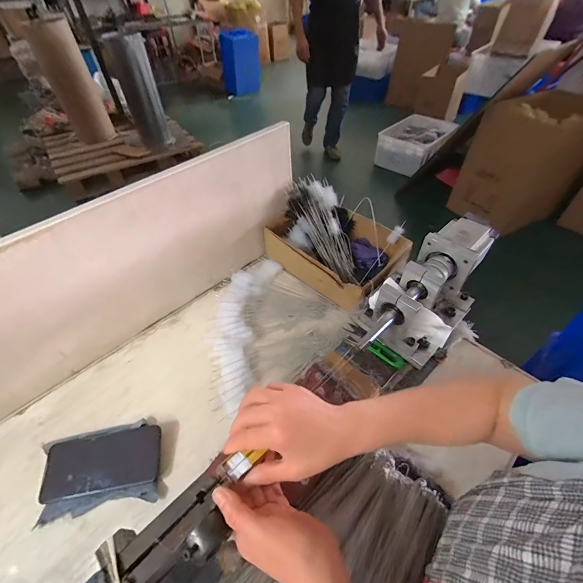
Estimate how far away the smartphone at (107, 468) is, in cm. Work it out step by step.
Opposite edges: (43, 474), (161, 450)
True size across the view ≈ 17.8 cm
Apparent size = sqrt((161 - 43)^2 + (474 - 450)^2) = 120 px
Focal length ≈ 300 px
Depth = focal length * true size / apparent size = 300 * 17.8 / 120 = 44.5 cm
